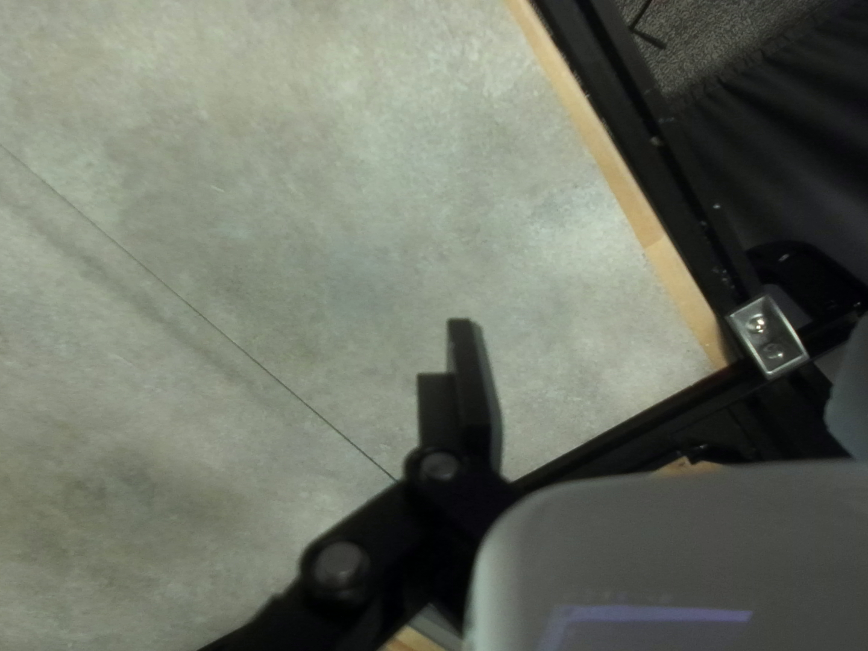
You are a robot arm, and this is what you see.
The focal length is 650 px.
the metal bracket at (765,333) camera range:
28.2 cm.
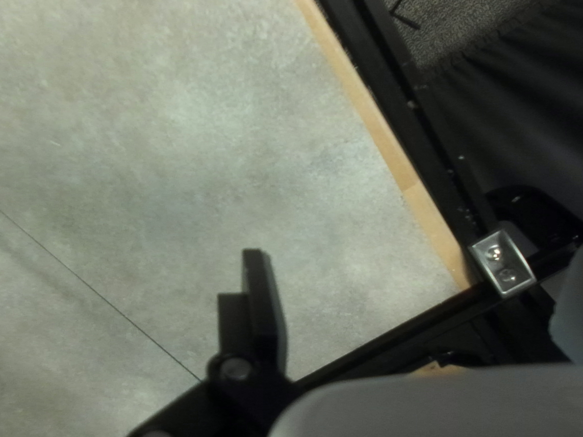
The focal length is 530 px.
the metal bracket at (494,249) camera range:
28.2 cm.
